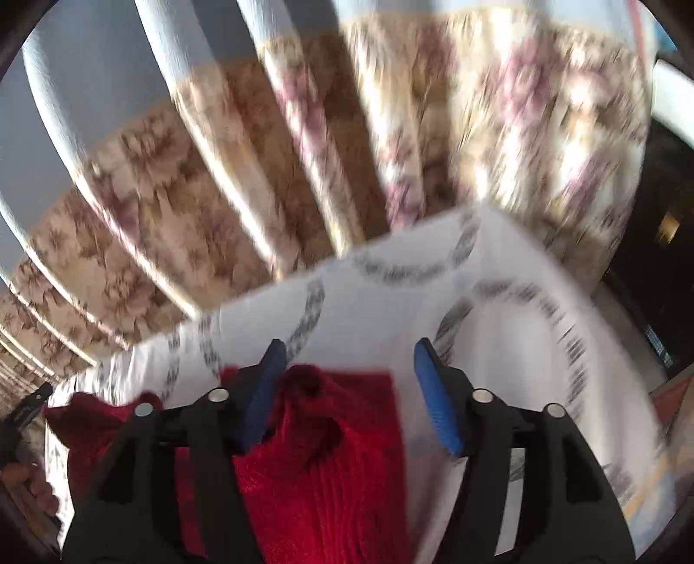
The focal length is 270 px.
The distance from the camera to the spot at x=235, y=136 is 26 cm.
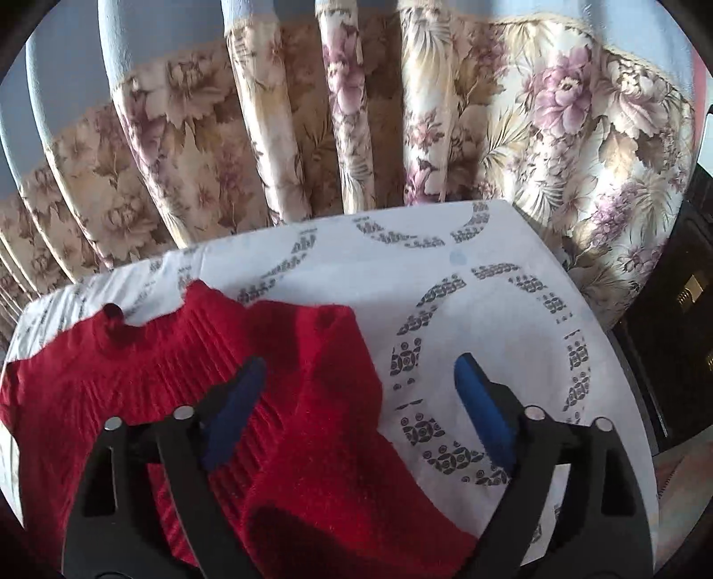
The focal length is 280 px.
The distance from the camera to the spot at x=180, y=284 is 25 cm.
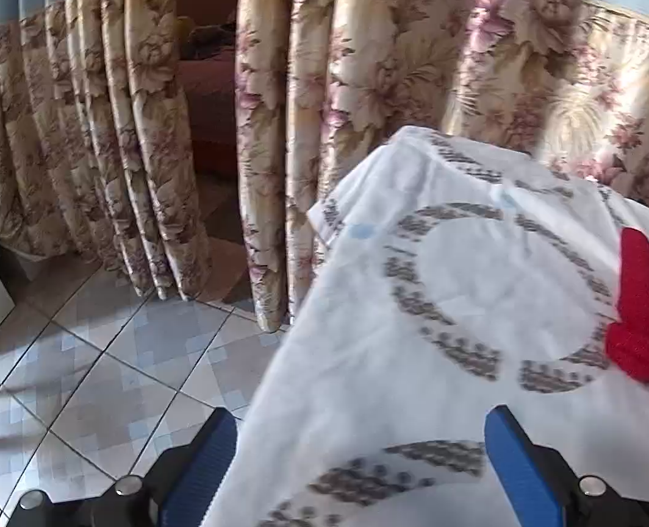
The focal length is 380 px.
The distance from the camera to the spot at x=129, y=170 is 79 cm.
